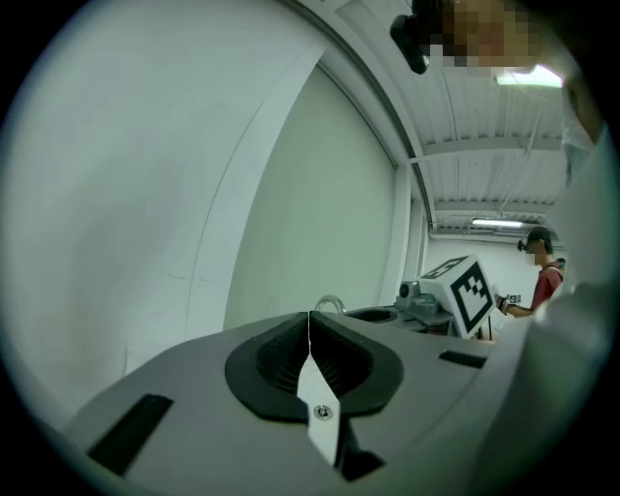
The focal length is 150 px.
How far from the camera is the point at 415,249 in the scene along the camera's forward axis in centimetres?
203.7

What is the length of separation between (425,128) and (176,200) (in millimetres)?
2252

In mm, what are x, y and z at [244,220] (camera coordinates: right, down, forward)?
(-160, -62, 338)

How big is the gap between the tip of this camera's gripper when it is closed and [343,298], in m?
0.86

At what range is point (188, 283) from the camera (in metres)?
0.26

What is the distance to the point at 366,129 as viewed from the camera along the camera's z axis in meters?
1.08

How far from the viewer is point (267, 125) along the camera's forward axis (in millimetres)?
348

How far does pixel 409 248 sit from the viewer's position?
2.09 metres

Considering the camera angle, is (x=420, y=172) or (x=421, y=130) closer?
(x=421, y=130)

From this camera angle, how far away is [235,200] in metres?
0.32

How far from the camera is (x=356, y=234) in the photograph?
0.96m

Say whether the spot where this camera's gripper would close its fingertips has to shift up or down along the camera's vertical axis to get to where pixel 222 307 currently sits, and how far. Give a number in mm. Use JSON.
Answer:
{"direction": "down", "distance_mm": 97}

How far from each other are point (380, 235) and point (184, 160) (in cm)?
136.7

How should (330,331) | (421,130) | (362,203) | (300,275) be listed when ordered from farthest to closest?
(421,130) > (362,203) > (300,275) > (330,331)

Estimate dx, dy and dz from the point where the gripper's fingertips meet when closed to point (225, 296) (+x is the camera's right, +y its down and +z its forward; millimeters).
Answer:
(-212, 71, 204)

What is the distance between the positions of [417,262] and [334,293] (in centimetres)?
192.1

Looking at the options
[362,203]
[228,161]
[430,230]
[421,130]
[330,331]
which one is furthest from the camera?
[430,230]

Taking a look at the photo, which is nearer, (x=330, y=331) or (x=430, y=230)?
(x=330, y=331)

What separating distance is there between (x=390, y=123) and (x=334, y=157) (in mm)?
984

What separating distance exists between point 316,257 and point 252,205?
0.38m

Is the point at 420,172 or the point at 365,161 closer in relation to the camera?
the point at 365,161

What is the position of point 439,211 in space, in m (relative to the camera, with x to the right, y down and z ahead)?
(2.721, -0.716, 2.442)

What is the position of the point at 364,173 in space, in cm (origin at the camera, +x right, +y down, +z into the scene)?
(42.4, -55.7, 102.6)

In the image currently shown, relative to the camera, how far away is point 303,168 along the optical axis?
627 millimetres

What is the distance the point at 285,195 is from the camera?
57.0 centimetres

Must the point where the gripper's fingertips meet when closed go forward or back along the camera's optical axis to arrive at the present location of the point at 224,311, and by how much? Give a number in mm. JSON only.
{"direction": "forward", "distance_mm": 201}

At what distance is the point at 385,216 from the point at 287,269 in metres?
1.16
